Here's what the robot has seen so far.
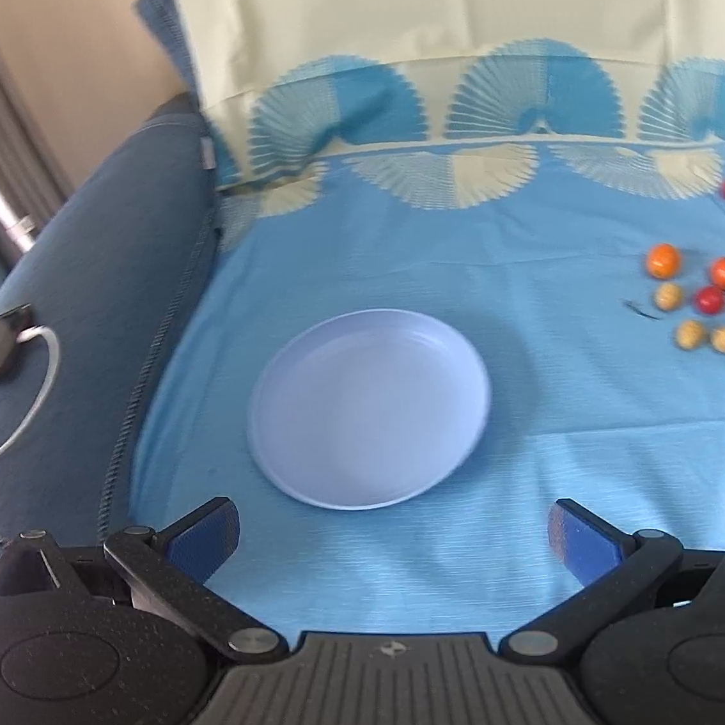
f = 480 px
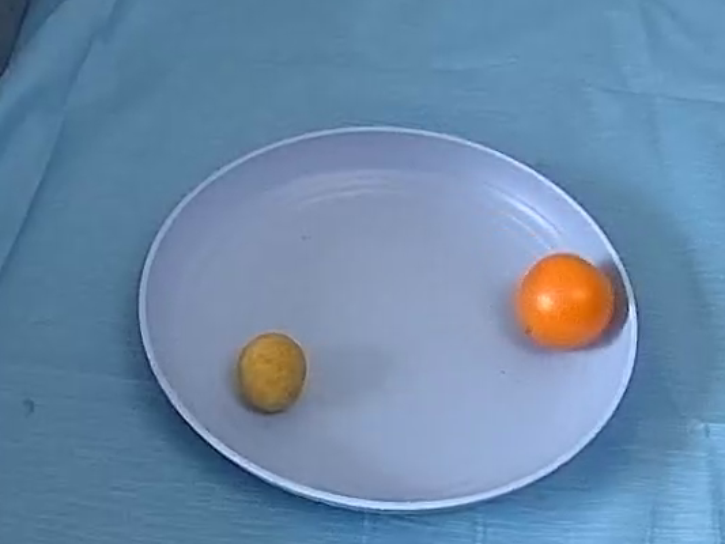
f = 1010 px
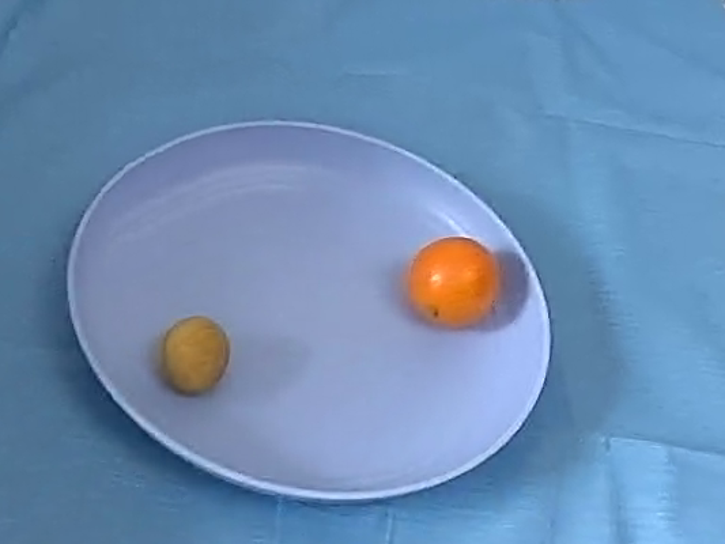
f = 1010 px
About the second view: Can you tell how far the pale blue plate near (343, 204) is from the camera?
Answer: 447 millimeters.
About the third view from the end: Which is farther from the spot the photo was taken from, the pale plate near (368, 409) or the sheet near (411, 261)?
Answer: Farther: the sheet
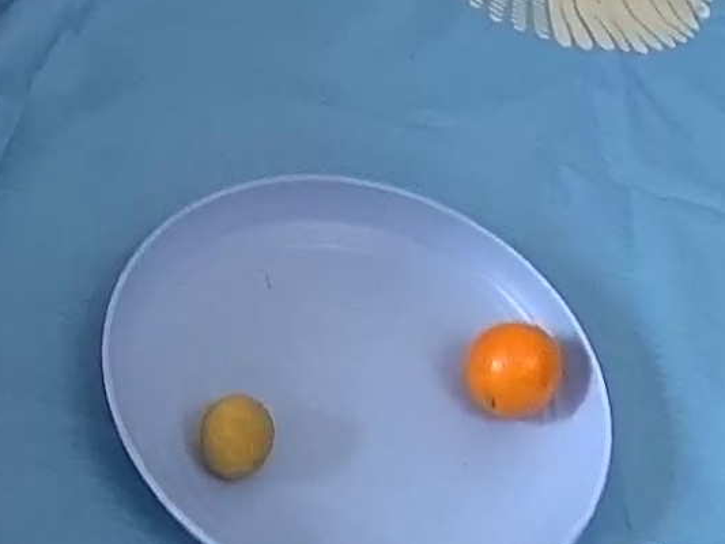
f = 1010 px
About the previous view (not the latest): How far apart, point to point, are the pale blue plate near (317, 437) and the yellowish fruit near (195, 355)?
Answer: Straight line: 57 millimeters.
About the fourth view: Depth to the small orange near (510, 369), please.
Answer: Maybe 385 millimeters.
